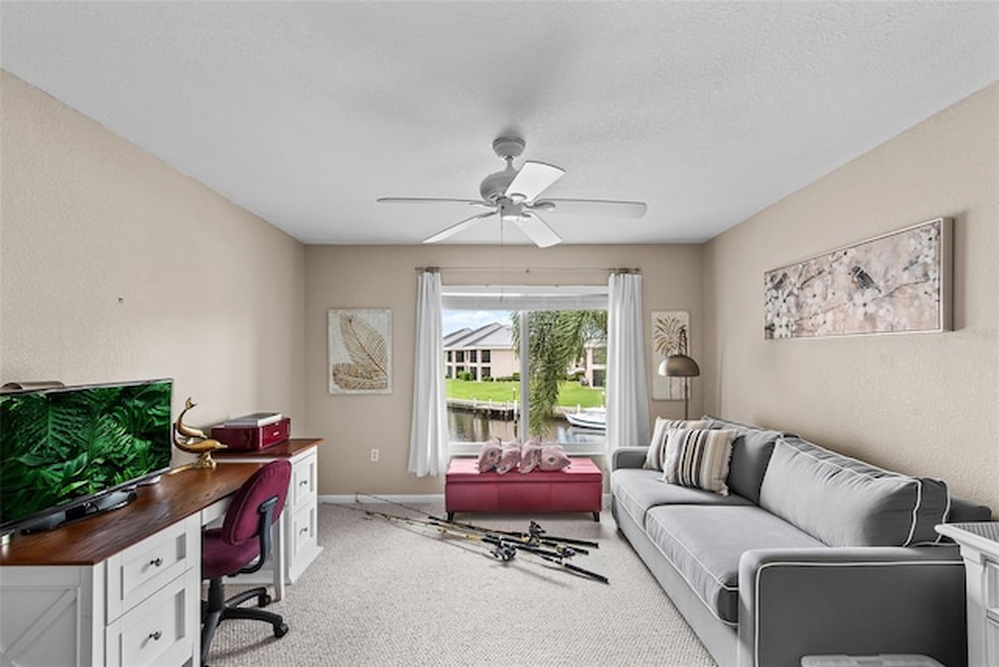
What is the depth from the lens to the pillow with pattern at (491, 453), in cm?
455.1
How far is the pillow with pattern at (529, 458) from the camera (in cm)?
453.9
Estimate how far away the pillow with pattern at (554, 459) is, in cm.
454.7
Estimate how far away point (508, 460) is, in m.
4.535
